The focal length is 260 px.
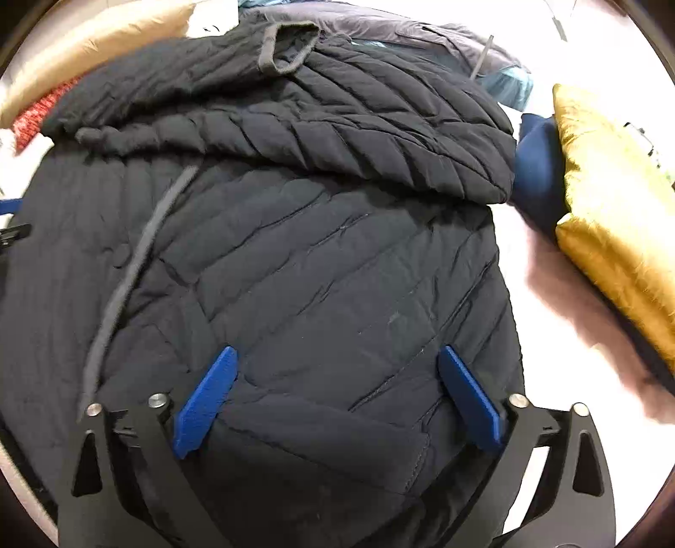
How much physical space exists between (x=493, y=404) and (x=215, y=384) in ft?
0.330

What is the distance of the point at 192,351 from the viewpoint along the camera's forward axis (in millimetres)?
99

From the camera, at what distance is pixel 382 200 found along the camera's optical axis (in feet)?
0.454

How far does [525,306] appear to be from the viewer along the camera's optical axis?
0.429 feet

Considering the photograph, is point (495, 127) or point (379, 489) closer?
point (379, 489)

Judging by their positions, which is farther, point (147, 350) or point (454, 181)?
point (454, 181)

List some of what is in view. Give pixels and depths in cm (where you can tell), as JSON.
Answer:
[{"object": "grey zipper strip", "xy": [127, 274], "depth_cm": 10.1}, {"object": "gold cushion", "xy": [612, 211]}]

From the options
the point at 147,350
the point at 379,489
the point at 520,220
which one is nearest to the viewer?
the point at 379,489

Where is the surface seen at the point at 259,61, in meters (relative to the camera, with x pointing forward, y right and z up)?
(0.129, -0.050, 0.149)

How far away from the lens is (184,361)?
9.8 cm

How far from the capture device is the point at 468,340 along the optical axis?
0.109 m

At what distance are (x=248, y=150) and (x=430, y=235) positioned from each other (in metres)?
0.114

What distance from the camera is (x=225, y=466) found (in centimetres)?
6.9

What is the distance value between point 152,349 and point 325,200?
4.66 inches

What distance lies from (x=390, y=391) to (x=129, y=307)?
0.432ft

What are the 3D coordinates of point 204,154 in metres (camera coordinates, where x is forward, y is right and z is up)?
(0.137, -0.080, 0.075)

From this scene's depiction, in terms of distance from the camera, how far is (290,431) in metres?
0.083

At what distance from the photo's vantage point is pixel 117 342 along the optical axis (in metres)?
0.093
